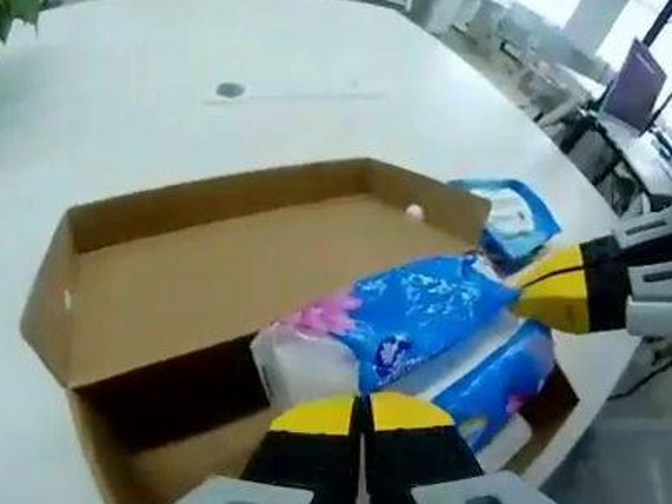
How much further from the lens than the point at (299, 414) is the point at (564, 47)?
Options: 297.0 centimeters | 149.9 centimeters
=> 297.0 centimeters
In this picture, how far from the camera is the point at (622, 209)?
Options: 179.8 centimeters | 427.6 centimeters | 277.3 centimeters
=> 179.8 centimeters
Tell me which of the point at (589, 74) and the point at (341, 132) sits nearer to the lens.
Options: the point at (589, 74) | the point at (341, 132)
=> the point at (341, 132)
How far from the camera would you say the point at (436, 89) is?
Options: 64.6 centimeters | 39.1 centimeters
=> 64.6 centimeters
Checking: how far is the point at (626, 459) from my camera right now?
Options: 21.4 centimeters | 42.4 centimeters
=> 21.4 centimeters
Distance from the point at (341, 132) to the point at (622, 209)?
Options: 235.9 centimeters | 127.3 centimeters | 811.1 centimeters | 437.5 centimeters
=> 235.9 centimeters
